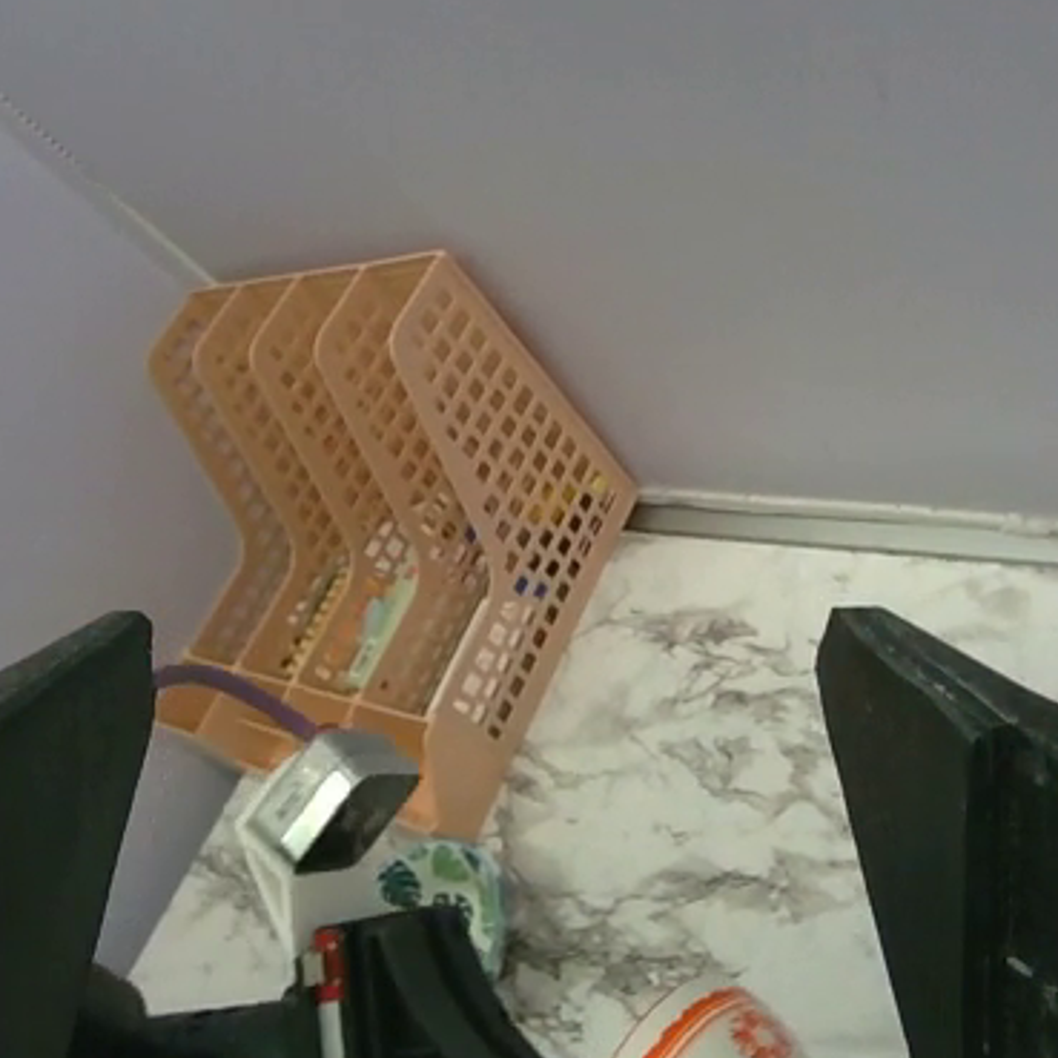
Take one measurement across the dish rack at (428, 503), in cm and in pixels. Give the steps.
Real size: about 42.2 cm
Edge pixels: (162, 336), (562, 644)
Size in the image = sqrt((562 - 162)^2 + (644 - 336)^2) = 505 px
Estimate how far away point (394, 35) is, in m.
0.61
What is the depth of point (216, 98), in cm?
74.2
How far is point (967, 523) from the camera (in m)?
0.73
